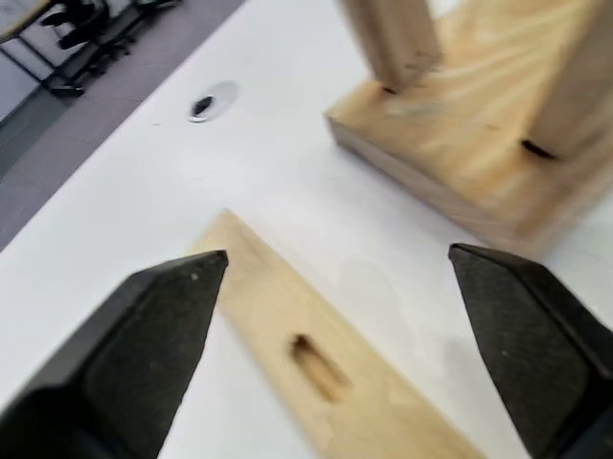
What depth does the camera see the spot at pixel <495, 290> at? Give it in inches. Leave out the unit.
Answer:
2.9
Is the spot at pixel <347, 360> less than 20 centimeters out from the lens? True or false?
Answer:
True
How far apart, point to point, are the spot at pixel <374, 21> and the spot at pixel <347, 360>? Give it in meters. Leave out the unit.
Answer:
0.170
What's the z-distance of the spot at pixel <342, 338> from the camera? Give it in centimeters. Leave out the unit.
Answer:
13.5
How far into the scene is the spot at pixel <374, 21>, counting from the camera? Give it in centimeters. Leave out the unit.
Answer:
15.1
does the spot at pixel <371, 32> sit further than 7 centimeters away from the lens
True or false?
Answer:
True
